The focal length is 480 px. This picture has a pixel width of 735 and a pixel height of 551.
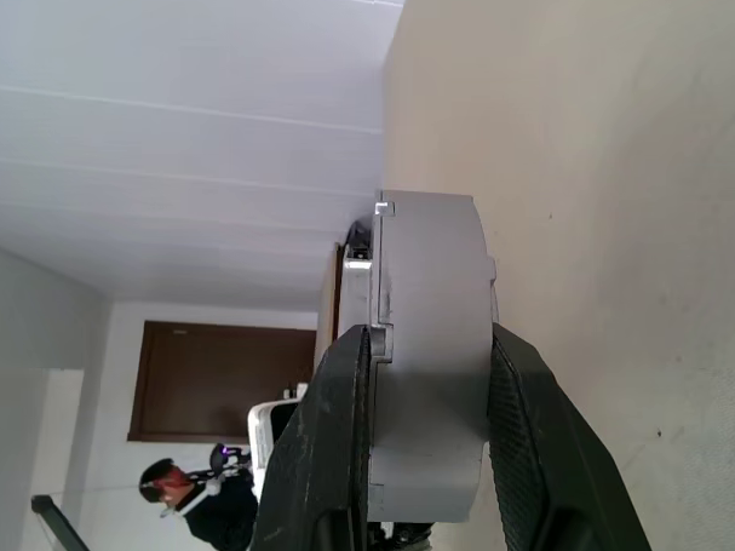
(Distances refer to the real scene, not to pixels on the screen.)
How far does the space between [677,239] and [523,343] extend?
104 mm

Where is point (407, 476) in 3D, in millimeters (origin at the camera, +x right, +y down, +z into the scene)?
(8, 39, 93)

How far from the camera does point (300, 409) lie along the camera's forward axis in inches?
2.87

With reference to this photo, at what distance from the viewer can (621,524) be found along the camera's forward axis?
0.200ft

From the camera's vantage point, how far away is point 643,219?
0.560 ft

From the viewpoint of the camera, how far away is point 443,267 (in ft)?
0.30

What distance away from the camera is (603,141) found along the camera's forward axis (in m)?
0.20

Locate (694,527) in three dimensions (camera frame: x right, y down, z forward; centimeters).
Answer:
(9.9, 7.6, 14.4)

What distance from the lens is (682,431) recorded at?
150 mm

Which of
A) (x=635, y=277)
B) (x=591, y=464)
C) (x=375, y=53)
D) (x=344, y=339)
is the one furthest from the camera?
(x=375, y=53)

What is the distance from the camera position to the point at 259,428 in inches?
10.03

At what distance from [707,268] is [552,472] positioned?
11.5 cm

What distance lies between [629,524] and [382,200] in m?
0.07

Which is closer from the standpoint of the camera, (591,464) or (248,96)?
(591,464)

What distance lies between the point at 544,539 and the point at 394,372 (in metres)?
0.03

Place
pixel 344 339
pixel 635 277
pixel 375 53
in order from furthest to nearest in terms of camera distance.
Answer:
pixel 375 53
pixel 635 277
pixel 344 339

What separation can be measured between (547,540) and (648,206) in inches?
5.61

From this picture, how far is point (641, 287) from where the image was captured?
170 millimetres

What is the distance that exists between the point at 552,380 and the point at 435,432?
2.4 cm

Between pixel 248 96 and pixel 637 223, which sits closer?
pixel 637 223

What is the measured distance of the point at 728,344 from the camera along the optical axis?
13.6 centimetres

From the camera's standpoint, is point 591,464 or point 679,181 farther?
point 679,181

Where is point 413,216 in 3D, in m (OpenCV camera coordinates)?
(0.010, -0.013, 0.102)
